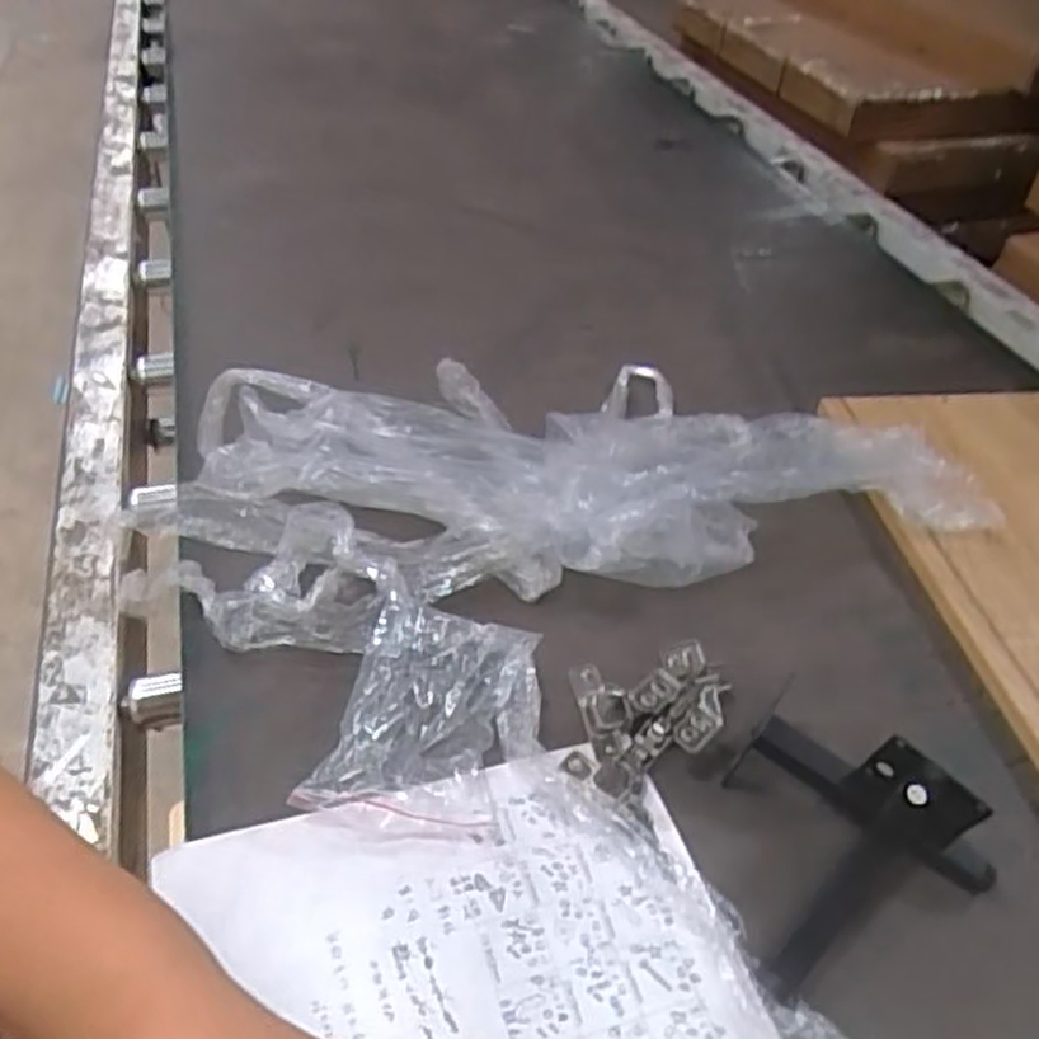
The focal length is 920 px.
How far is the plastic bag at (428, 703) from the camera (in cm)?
56.4
